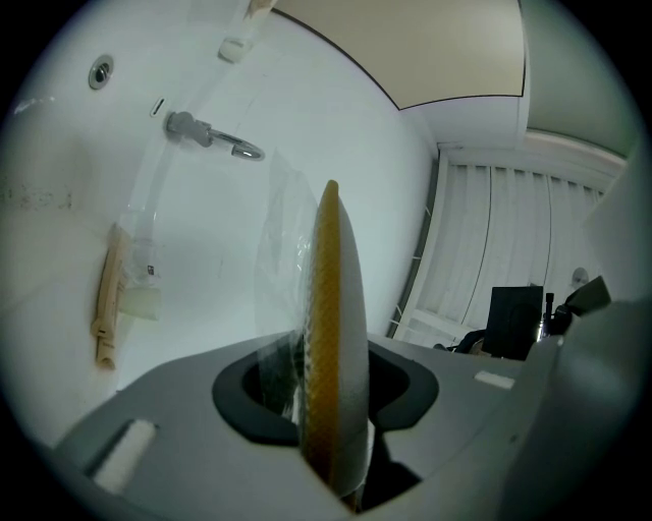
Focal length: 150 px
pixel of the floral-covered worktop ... No floral-covered worktop visible
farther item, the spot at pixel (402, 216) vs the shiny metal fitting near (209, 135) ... The spot at pixel (402, 216)
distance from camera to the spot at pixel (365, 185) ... 30.4 in
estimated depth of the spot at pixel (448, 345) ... 50.3 in
